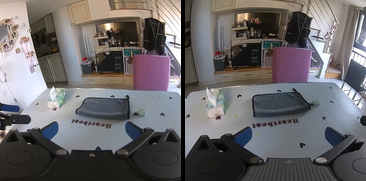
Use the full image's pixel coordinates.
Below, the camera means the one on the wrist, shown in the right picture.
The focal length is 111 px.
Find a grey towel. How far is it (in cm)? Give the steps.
Location: (280, 104)
Opposite edges: (252, 107), (305, 99)
Apparent size = √((305 - 252)² + (107 - 99)²) = 54 px
True size ≈ 30.4 cm
Depth = focal length × true size / apparent size = 111 × 30.4 / 54 = 62.5 cm
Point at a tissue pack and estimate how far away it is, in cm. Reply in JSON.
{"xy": [214, 103], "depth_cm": 46.0}
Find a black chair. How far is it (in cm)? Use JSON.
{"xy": [355, 76], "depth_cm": 164.7}
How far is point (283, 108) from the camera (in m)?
0.582
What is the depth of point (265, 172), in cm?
5.0
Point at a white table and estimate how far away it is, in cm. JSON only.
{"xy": [340, 127], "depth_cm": 54.2}
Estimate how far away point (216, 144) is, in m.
0.082
